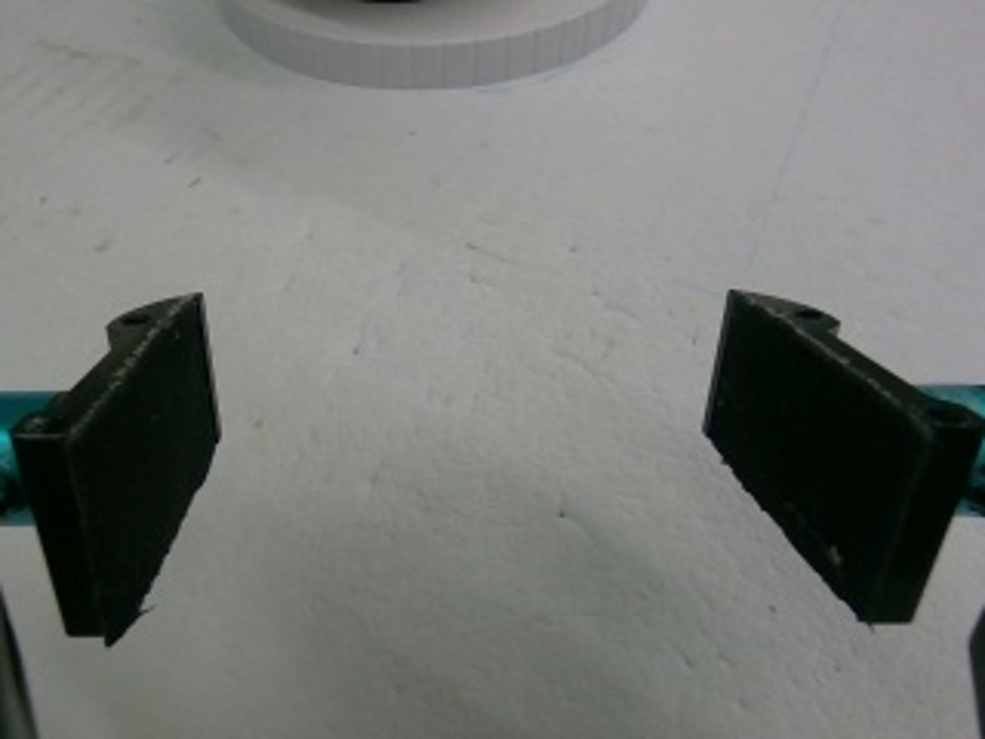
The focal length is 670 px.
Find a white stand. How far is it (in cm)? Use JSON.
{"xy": [435, 41], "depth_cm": 20.6}
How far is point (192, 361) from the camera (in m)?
0.100
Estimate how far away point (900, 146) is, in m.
0.189
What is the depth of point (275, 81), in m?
0.221
